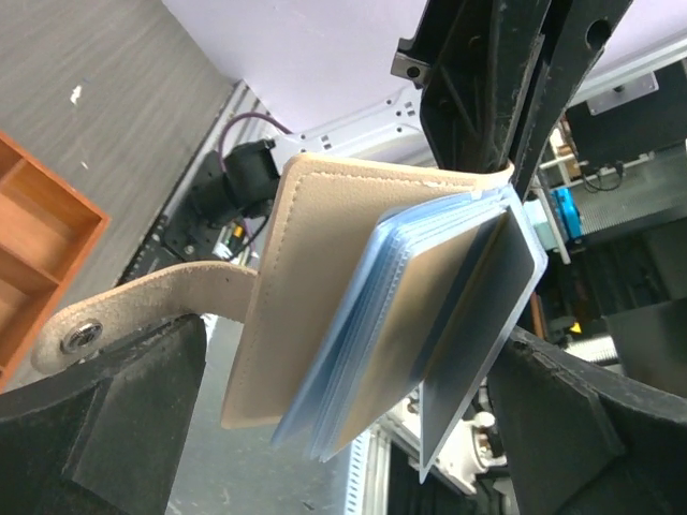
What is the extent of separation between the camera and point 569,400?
8.7cm

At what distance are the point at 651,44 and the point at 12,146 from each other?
2.798 feet

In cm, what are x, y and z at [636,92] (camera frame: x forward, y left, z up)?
(84.9, -54.4, 30.6)

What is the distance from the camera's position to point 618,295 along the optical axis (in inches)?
172.78

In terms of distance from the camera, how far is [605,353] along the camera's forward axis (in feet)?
11.982

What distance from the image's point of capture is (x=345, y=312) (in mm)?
105

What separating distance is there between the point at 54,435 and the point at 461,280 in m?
0.098

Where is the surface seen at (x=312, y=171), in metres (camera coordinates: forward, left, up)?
(0.101, 0.007, 0.019)

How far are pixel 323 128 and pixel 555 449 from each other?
507 millimetres

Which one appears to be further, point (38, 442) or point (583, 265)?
point (583, 265)

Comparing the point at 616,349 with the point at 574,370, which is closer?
the point at 574,370

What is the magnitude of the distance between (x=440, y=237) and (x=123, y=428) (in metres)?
0.079

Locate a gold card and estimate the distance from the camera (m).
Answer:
(415, 311), 0.118 m

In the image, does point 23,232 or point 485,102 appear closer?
point 485,102

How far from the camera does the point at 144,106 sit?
0.618 metres

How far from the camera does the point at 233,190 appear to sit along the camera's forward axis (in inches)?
22.99

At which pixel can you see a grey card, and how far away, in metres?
(480, 327), 0.125 metres

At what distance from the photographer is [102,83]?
57.0cm

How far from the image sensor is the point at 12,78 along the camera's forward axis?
47.3cm
